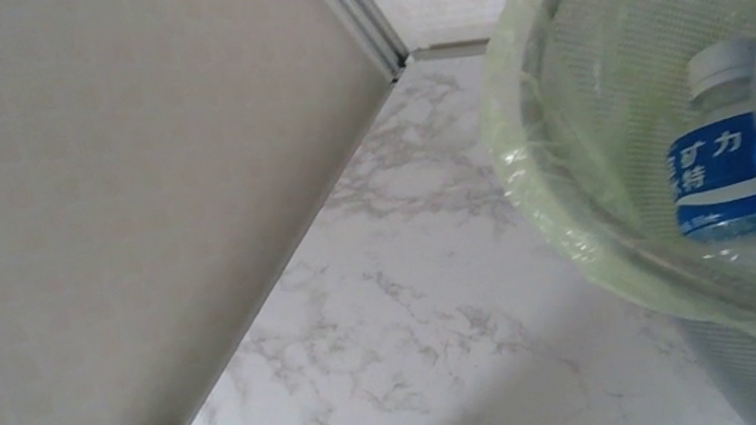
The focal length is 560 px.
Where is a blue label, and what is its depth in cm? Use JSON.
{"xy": [718, 186], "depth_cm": 24.8}
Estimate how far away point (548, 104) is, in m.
0.22
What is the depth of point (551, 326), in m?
0.47
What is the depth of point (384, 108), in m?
0.79
